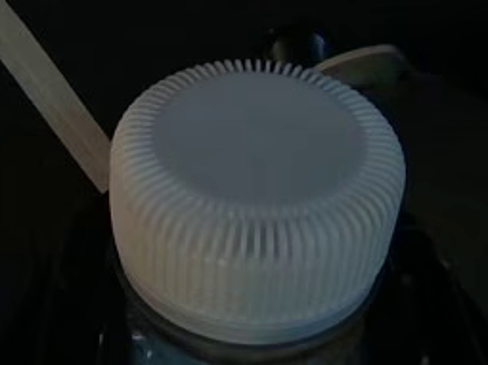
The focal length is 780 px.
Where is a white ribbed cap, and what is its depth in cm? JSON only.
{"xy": [259, 174], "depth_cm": 7.1}
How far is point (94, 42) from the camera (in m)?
0.60
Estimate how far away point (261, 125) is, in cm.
7.6
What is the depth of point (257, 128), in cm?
7.6
